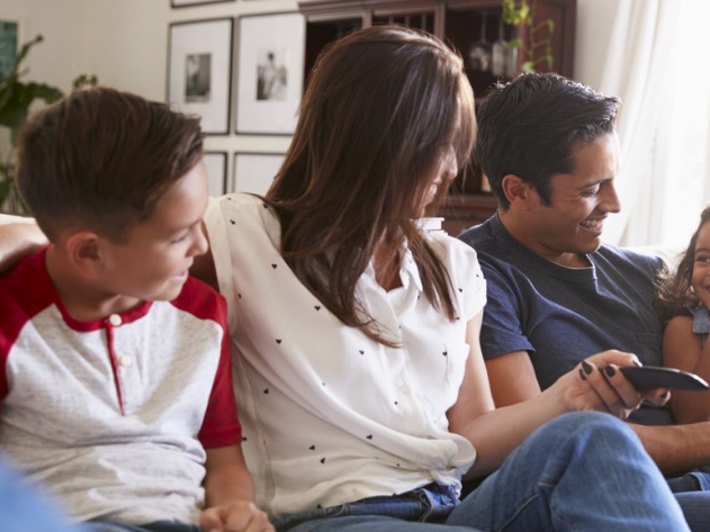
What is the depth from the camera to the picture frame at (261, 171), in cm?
585.2
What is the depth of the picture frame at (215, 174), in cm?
602.7
